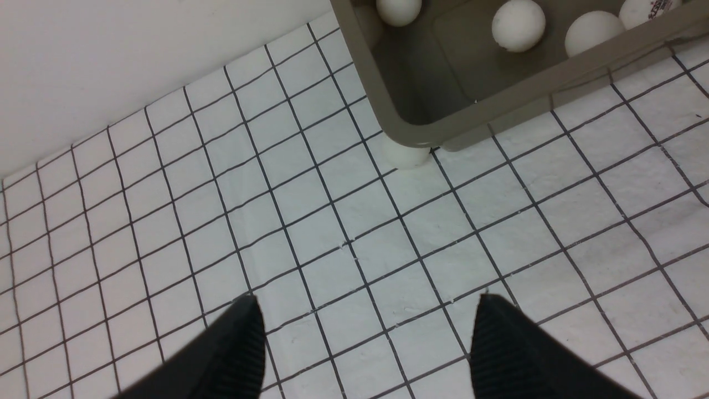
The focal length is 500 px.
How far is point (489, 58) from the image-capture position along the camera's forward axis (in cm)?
42.3

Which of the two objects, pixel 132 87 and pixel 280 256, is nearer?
pixel 280 256

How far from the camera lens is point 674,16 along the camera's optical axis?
0.980 ft

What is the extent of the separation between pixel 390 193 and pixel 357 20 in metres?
0.14

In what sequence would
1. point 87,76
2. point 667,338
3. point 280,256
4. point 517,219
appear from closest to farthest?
point 667,338 < point 517,219 < point 280,256 < point 87,76

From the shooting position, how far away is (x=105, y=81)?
19.05 inches

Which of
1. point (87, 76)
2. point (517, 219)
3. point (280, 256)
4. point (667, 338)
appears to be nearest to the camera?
point (667, 338)

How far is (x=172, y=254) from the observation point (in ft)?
1.51

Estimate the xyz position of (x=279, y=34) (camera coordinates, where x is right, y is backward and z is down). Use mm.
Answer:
(-77, -500, -171)

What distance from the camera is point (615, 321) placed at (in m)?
0.34

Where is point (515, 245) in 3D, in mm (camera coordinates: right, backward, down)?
(117, -372, 29)

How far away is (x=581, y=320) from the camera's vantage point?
343 mm

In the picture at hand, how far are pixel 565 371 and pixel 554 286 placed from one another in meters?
0.29

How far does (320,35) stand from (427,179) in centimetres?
18.8

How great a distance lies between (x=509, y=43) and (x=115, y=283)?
406mm

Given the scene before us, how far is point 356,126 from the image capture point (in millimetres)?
443

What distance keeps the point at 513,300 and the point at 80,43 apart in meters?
0.42

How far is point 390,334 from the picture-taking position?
379 mm

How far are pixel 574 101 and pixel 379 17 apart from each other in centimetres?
17.8

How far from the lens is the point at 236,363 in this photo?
0.313ft

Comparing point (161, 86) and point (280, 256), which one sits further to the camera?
point (161, 86)

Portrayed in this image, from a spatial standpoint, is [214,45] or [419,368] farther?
[214,45]

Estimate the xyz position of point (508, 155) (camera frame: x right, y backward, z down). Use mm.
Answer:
(119, -394, -40)
